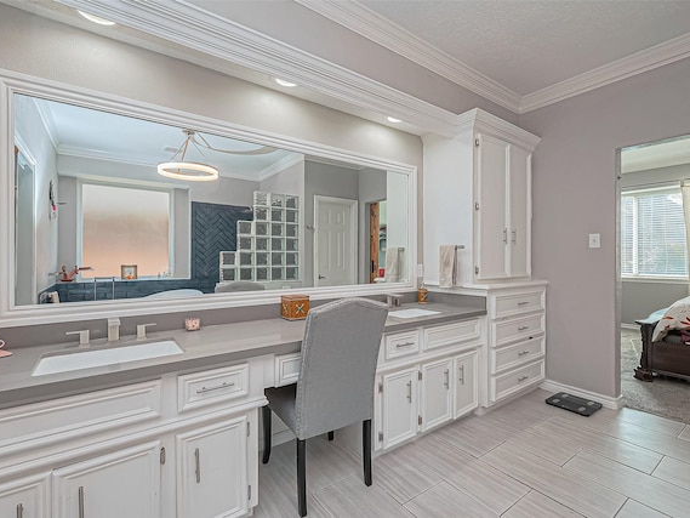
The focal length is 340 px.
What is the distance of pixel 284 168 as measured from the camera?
7.40 ft

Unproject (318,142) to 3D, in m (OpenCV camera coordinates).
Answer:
(-0.19, -0.80, 2.37)

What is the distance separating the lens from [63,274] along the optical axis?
1.58 m

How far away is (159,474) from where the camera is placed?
1.29 m

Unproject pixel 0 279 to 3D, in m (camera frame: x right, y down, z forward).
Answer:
(-1.43, 0.09, 1.41)

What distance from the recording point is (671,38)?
2.39 meters

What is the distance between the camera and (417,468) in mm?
1993

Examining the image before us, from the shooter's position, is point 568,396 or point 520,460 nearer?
point 520,460

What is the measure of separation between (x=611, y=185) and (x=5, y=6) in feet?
12.6

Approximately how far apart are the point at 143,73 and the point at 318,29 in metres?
0.99

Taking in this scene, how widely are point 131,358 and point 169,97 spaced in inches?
52.2

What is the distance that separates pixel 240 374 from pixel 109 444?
49cm

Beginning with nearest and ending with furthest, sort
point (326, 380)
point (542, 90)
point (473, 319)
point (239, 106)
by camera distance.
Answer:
point (326, 380)
point (239, 106)
point (473, 319)
point (542, 90)

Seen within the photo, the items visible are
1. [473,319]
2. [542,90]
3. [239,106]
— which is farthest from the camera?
[542,90]

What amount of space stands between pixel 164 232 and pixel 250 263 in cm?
51

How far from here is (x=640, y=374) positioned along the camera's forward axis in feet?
11.1

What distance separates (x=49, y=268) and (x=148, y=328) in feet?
1.64

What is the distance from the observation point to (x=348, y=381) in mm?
1714

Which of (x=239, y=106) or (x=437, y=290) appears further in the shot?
(x=437, y=290)

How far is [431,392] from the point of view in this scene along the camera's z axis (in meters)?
2.29

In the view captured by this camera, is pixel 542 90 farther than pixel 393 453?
Yes

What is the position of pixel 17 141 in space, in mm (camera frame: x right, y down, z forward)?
(-1406, -505, 1458)

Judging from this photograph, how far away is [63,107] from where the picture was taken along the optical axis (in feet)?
5.12
